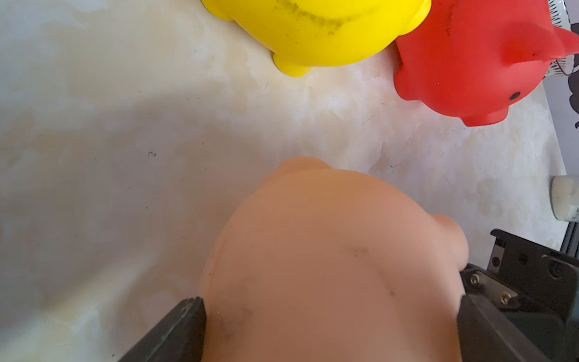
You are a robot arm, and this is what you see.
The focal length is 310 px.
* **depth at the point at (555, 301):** 15 cm
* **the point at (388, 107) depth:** 24 cm
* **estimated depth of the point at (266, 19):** 13 cm
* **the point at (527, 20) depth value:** 17 cm
